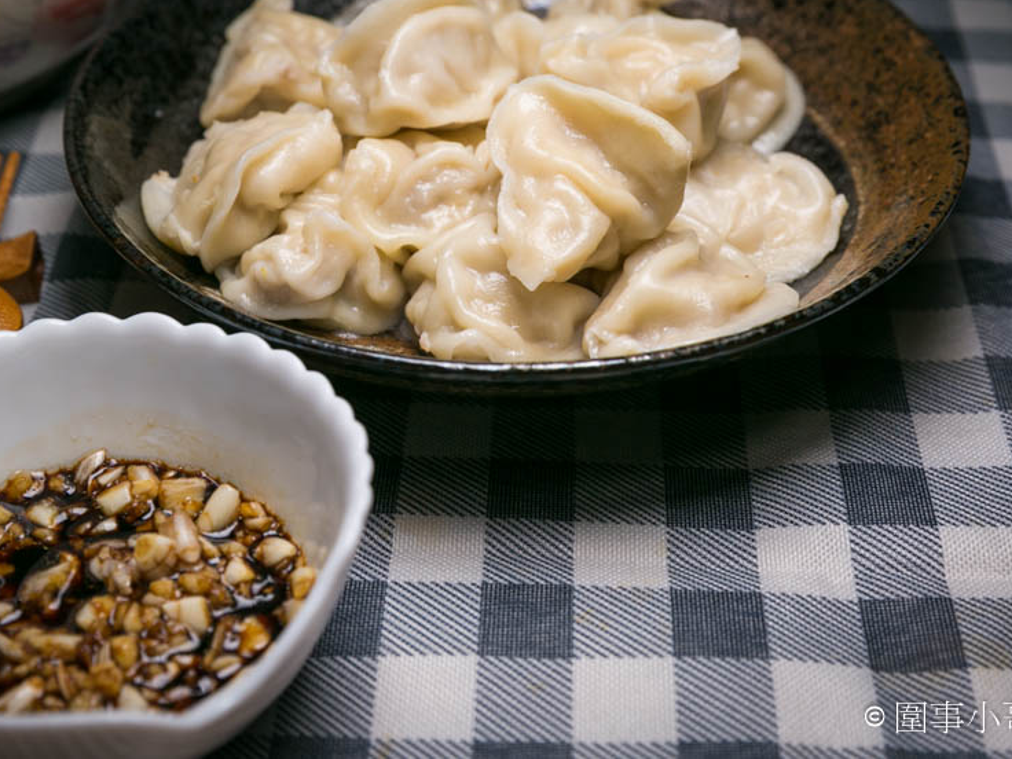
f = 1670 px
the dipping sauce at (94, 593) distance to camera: 12.8in.
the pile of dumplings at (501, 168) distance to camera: 15.4in.
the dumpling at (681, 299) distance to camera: 15.0in.
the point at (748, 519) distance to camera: 14.4in.
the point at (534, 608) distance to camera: 13.8in.
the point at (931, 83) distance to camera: 16.5in.
